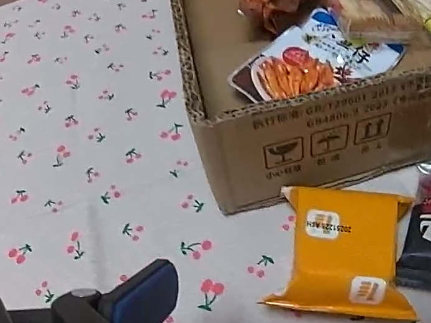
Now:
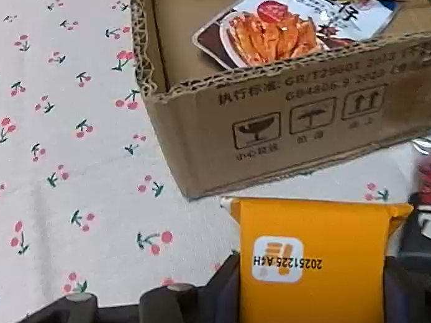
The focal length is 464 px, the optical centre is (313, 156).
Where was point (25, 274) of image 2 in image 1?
[80, 276]
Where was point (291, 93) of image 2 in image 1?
[311, 120]
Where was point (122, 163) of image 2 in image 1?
[167, 184]
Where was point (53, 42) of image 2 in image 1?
[102, 82]
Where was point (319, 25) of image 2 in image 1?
[336, 67]
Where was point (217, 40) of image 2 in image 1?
[249, 81]
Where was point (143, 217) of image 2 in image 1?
[186, 228]
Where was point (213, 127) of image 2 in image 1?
[248, 148]
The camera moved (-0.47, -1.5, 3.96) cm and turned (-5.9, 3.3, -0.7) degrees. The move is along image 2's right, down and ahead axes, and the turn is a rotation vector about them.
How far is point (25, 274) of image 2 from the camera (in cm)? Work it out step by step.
In image 1: (80, 276)
Lens distortion: too large to triangulate
Depth: about 18.6 cm
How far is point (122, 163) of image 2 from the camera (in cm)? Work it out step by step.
In image 1: (167, 184)
Lens distortion: too large to triangulate
Depth: about 22.5 cm
